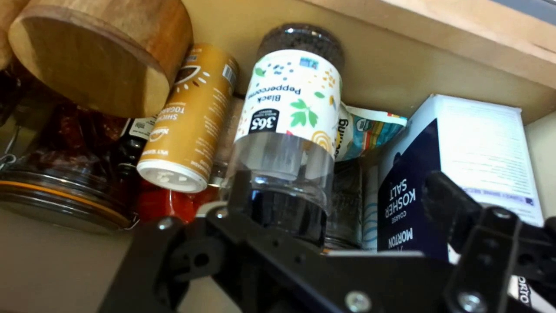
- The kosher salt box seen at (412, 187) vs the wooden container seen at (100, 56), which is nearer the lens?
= wooden container
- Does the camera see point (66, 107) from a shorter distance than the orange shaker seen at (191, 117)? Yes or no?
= no
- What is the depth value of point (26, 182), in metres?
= 0.268
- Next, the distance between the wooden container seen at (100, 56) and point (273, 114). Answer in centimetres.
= 10.9
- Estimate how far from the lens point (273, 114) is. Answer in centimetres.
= 18.6
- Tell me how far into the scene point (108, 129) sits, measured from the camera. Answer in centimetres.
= 32.0
